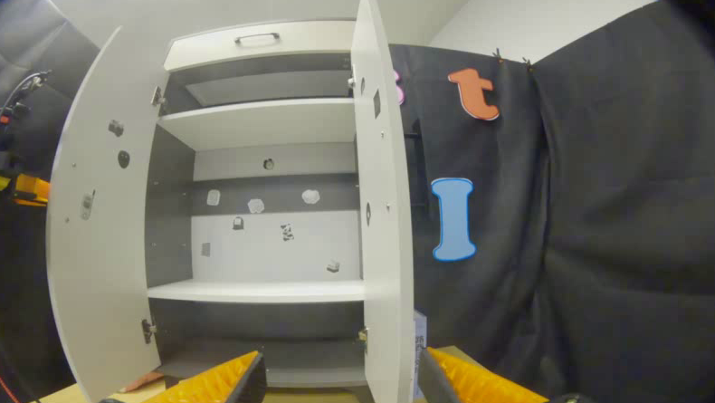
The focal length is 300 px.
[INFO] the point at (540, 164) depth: 34.0 inches
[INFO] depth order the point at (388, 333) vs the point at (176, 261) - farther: the point at (176, 261)
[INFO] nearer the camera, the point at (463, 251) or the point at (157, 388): the point at (157, 388)
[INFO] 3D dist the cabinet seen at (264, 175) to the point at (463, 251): 24.4 inches
